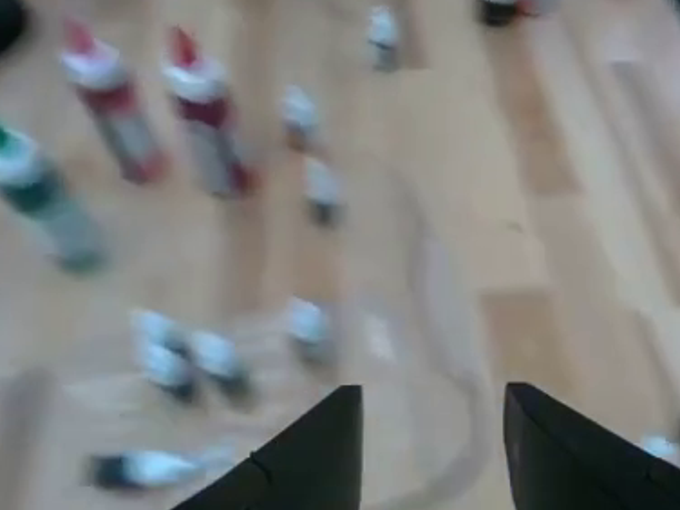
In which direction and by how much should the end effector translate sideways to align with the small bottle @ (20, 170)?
left 209 mm
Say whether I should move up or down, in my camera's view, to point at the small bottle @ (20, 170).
up
